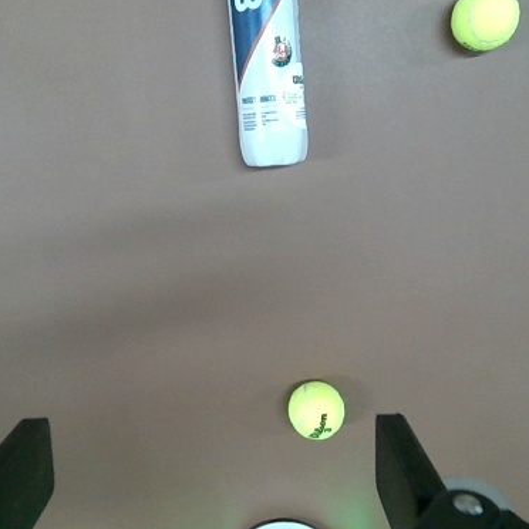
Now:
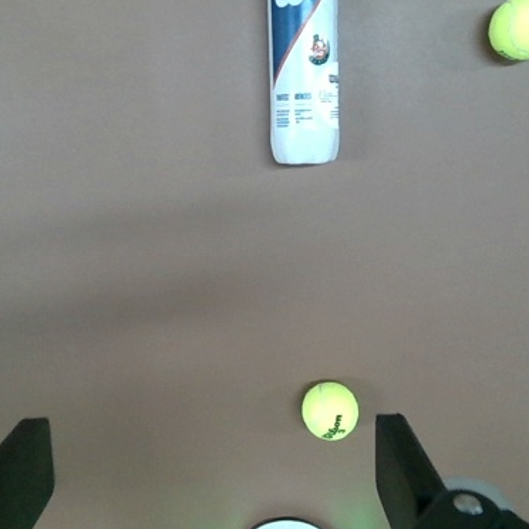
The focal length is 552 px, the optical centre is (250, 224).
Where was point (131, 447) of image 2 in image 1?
[122, 456]
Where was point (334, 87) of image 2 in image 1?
[299, 88]
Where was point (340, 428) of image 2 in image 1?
[326, 427]
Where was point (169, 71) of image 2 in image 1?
[137, 81]
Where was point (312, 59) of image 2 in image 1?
[274, 61]
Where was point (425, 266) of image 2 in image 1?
[403, 261]
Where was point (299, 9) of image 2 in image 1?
[258, 12]
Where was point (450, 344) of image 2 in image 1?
[432, 338]
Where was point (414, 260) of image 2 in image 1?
[391, 256]
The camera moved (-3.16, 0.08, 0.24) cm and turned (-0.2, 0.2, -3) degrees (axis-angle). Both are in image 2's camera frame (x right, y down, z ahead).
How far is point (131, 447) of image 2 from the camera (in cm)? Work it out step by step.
Same point in image 1: (122, 456)
Lens distortion: small
With the camera's turn undone = (122, 456) rotated by (0.2, -0.2, 3) degrees = (108, 447)
Disparity in x = 108 - 131 = -23 px
Pixels from centre = 108 - 250 = -142 px
Depth = (focal length * move right - pixels from centre * move ahead) / disparity = (552 * (-3.16) - (-142) * 0.24) / (-23) = (-1744.32 - (-34.08)) / (-23) = -1710.24 / (-23) = 74.4 cm
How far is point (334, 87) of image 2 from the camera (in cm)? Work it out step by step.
Same point in image 1: (299, 88)
Lens distortion: small
With the camera's turn undone = (299, 88) rotated by (0.2, -0.2, 3) degrees = (304, 89)
Disparity in x = 304 - 334 = -30 px
Pixels from centre = 304 - 250 = 54 px
Depth = (focal length * move right - pixels from centre * move ahead) / disparity = (552 * (-3.16) - 54 * 0.24) / (-30) = (-1744.32 - 12.96) / (-30) = -1757.28 / (-30) = 58.6 cm
